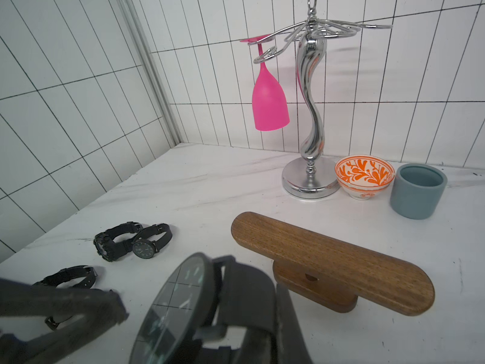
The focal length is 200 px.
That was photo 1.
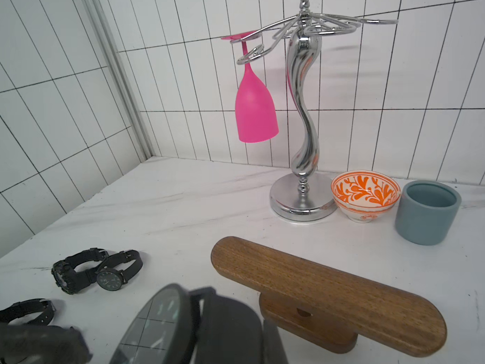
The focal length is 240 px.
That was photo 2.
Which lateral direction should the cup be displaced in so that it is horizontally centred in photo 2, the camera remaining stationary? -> Left.
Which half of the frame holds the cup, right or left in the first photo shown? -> Right.
